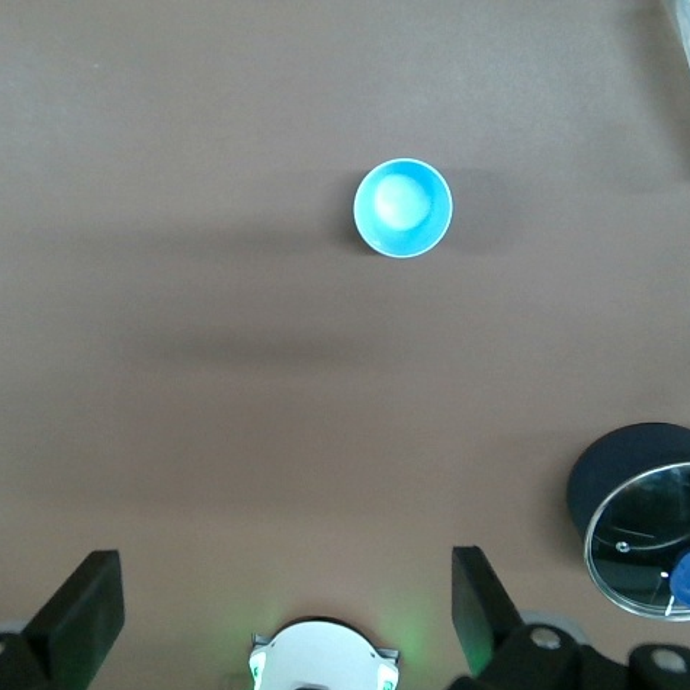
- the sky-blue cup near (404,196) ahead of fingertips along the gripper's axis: 35.0 centimeters
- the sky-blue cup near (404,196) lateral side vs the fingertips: Right
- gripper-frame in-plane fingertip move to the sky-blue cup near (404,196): 8.3 centimeters to the right / 15.6 centimeters up
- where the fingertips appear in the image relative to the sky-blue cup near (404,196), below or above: Below
